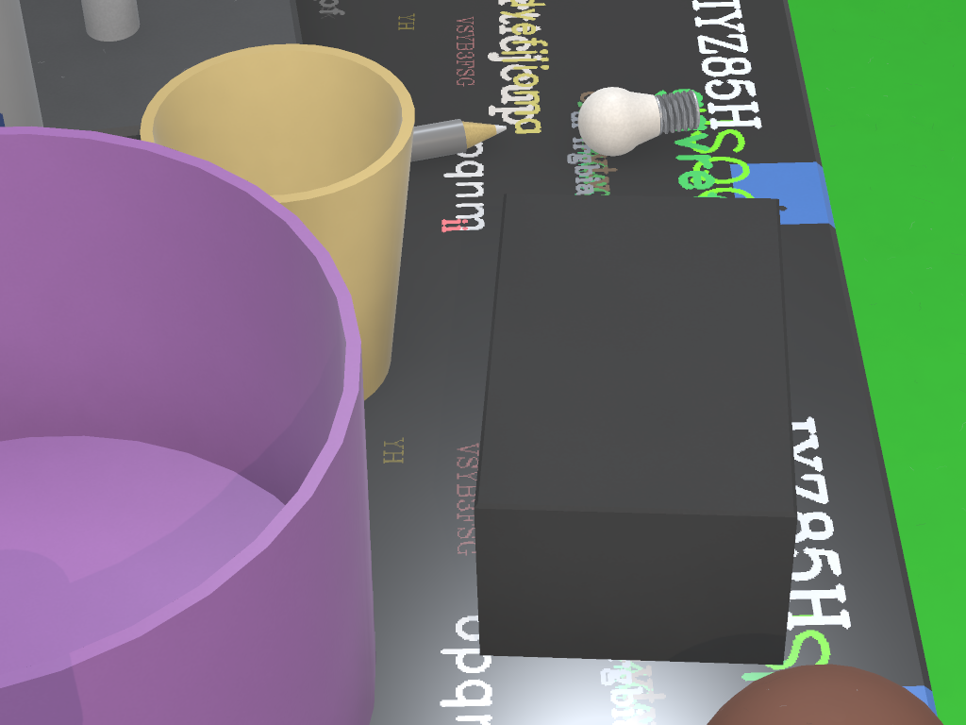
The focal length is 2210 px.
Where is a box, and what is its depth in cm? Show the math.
Position in the image: (637, 432)
Edge pixels: (482, 422), (791, 432)
Apparent size = sqrt((791 - 482)**2 + (432 - 422)**2) = 309 px
Actual size ~ 6.8 cm
Distance = focal length * actual size / apparent size = 2210 * 6.8 / 309 = 48.6 cm
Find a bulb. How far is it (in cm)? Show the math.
Position in the image: (633, 118)
Edge pixels: (578, 121), (699, 121)
Apparent size = 699 - 578 = 121 px
Actual size ~ 3.6 cm
Distance = focal length * actual size / apparent size = 2210 * 3.6 / 121 = 65.8 cm
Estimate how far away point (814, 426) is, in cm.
55.9
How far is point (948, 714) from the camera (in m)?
1.662
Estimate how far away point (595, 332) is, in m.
0.513
